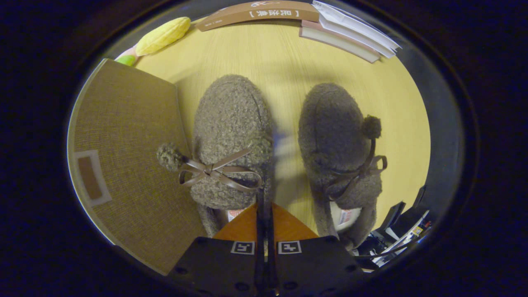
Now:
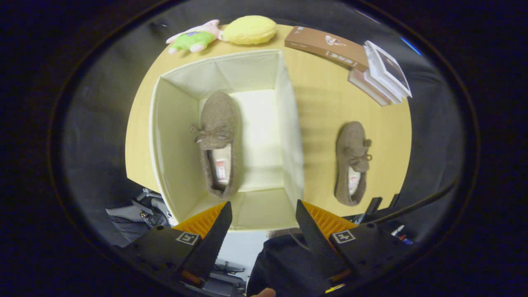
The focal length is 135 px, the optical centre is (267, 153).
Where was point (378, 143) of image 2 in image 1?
[388, 124]
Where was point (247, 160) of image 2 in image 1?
hidden
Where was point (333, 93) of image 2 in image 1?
[276, 57]
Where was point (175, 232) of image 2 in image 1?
on the gripper
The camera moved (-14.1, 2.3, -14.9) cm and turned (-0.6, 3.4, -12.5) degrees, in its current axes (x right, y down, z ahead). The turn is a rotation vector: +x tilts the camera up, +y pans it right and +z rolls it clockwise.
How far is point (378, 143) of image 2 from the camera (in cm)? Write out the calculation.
In image 1: (388, 124)
Lens distortion: too large to triangulate
Estimated depth ≈ 32.2 cm
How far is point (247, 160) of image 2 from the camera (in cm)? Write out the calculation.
In image 1: hidden, so can't triangulate
Estimated depth ≈ 30.9 cm
